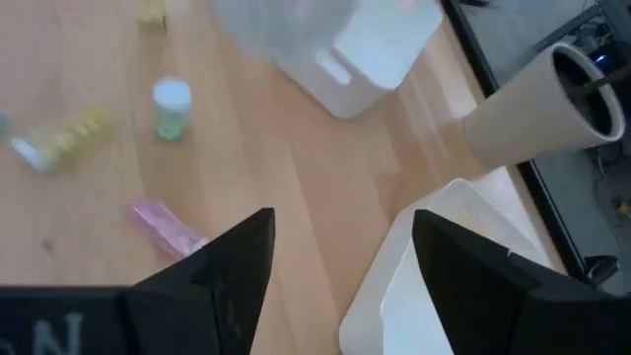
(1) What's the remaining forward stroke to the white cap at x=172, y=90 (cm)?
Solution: approximately 15.3 centimetres
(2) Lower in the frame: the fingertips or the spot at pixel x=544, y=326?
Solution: the spot at pixel x=544, y=326
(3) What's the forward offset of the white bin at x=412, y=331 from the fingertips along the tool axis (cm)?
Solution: approximately 15.5 centimetres
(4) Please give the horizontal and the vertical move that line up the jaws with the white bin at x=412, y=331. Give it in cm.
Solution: 8.9 centimetres right and 20.6 centimetres down
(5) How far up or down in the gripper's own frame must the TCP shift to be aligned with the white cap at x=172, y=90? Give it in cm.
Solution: 3.3 centimetres up
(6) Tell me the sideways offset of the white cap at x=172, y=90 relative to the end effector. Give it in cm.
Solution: 12.0 centimetres left
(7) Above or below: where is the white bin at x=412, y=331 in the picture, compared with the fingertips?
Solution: below
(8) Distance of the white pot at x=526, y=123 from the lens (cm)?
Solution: approximately 38.4 centimetres
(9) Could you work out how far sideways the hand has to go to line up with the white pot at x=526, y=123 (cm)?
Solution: 24.5 centimetres right
